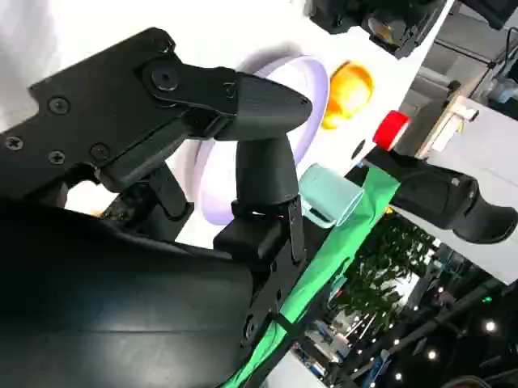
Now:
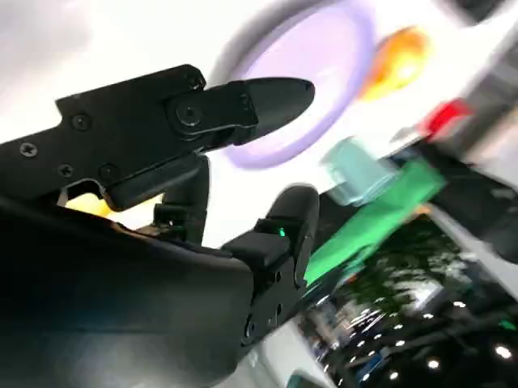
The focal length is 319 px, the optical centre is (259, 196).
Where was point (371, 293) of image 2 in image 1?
[357, 300]
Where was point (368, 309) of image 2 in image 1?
[358, 317]
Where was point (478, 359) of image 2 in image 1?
[470, 339]
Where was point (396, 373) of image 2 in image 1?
[400, 374]
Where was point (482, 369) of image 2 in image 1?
[477, 348]
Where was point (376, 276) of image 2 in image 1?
[361, 280]
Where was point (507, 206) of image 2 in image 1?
[467, 192]
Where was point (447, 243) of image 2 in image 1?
[421, 234]
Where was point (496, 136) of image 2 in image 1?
[439, 130]
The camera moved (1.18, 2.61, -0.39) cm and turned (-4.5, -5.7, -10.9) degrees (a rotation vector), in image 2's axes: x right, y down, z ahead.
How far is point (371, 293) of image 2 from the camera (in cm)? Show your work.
In image 1: (357, 300)
Lens distortion: small
With the camera's turn undone = (357, 300) rotated by (4.5, 5.7, 10.9) degrees = (370, 296)
Disparity in y = 296 - 293 = 3 px, too small to triangulate
Estimated depth: about 387.3 cm
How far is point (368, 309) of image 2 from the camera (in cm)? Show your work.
In image 1: (358, 317)
Lens distortion: small
With the camera's turn undone = (358, 317) rotated by (4.5, 5.7, 10.9) degrees = (368, 312)
Disparity in y = 312 - 309 = 3 px, too small to triangulate
Estimated depth: about 396.0 cm
